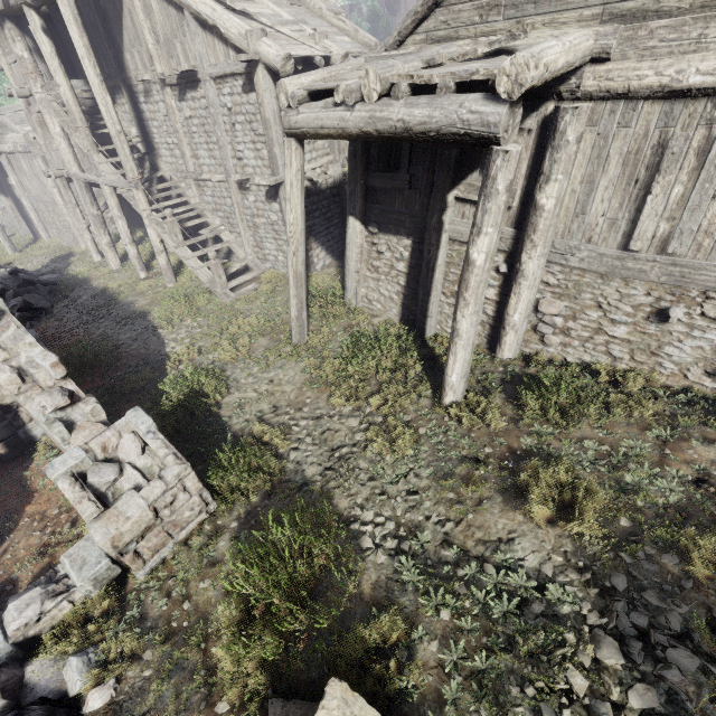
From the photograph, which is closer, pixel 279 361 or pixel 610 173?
pixel 610 173

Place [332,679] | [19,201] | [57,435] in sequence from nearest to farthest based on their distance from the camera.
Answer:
[332,679] < [57,435] < [19,201]

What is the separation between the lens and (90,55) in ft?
34.3

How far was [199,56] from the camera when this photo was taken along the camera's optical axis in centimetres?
1055

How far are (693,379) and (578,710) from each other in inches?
212

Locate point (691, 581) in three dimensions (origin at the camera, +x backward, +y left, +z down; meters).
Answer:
(-3.62, -3.37, 2.26)

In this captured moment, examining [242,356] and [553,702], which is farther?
[242,356]

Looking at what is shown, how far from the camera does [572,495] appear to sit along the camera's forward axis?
15.8 ft

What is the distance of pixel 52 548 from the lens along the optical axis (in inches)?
238

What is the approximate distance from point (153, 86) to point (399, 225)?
10939 mm

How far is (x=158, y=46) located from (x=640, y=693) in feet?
57.9

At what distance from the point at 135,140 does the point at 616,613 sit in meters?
19.3

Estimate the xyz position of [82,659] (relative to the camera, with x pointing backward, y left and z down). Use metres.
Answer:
(-4.31, 3.32, 3.63)

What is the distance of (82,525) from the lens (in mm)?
6266

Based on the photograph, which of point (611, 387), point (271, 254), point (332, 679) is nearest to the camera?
point (332, 679)

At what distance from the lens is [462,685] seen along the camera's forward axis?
11.1 feet

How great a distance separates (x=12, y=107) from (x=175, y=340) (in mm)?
17968

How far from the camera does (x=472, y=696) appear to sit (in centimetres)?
327

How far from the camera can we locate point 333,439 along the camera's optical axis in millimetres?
6871

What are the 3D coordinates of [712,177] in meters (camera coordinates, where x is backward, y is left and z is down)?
(-4.87, -4.81, -2.46)

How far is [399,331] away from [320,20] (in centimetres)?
1166

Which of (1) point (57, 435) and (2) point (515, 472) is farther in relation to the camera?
(1) point (57, 435)

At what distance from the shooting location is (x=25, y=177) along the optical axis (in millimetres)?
19906
